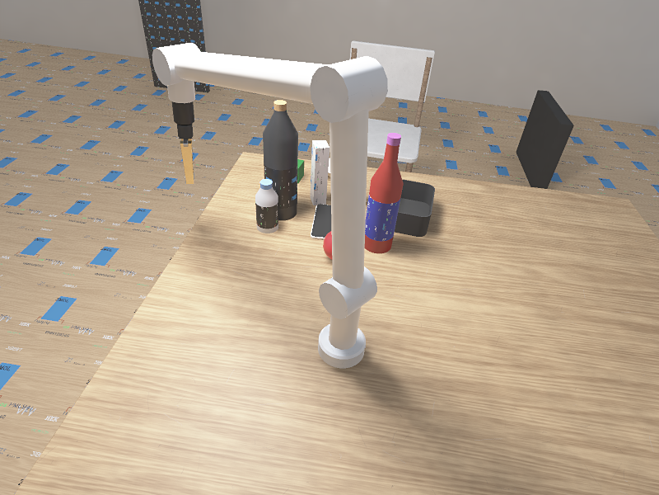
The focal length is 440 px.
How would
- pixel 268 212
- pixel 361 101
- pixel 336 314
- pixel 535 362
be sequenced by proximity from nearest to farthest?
pixel 361 101 < pixel 336 314 < pixel 535 362 < pixel 268 212

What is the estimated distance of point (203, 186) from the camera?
266.2 cm

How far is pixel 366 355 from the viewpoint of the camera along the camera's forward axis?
863 mm

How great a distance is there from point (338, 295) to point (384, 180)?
0.37m

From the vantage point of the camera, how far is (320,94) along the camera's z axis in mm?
567

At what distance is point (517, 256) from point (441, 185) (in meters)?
0.37

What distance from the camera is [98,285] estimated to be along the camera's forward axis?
1965 millimetres

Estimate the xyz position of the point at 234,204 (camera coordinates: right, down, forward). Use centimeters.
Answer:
(-27.1, -12.3, 125.2)

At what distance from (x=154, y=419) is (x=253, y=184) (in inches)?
30.57

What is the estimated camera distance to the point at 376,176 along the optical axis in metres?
1.01

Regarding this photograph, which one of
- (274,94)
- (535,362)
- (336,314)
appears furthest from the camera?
(535,362)

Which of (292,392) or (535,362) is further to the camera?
(535,362)

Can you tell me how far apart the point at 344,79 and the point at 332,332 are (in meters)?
0.46

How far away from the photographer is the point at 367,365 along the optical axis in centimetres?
84.7

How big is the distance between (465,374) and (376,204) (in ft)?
1.39

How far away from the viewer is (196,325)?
89.8 centimetres

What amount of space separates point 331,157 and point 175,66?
0.43 m

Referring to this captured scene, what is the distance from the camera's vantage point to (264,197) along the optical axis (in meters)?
1.09

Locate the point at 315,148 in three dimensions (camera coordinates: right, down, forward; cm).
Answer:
(-3.8, -26.1, 116.8)

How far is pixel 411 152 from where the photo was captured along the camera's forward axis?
7.088 feet

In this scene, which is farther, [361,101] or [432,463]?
[432,463]

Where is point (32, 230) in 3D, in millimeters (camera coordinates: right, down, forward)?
(-1509, -86, 2237)

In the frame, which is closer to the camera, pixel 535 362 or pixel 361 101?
pixel 361 101
